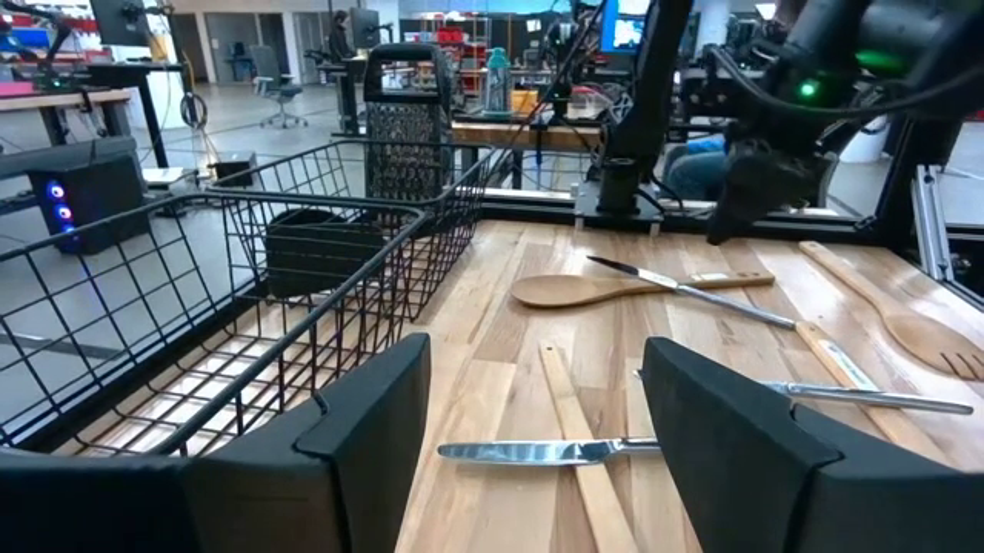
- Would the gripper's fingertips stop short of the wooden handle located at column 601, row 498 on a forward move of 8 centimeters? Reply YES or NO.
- YES.
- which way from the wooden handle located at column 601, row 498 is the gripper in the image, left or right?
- Left.
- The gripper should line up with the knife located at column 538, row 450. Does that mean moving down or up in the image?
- Down.
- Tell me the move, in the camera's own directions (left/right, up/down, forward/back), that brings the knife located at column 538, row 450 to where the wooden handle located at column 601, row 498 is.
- Right by 3.3 centimeters, down by 1.7 centimeters, back by 3.1 centimeters.
